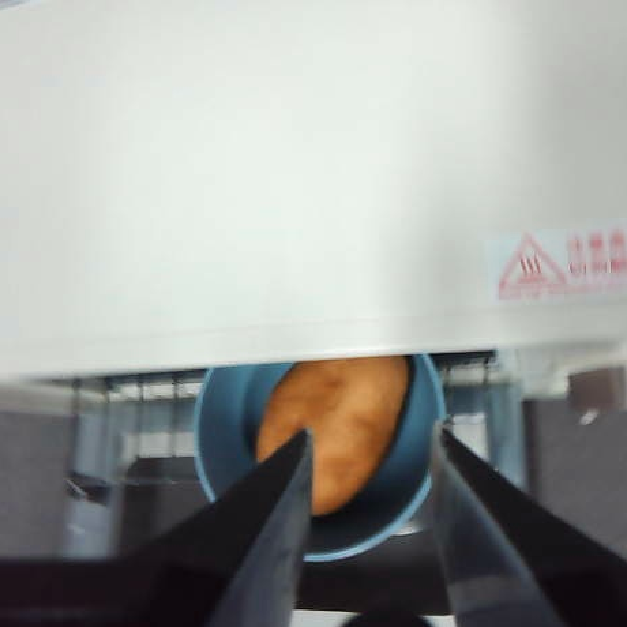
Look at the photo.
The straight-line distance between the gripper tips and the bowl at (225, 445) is nineteen centimetres.
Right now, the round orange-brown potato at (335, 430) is fourteen centimetres from the gripper tips.
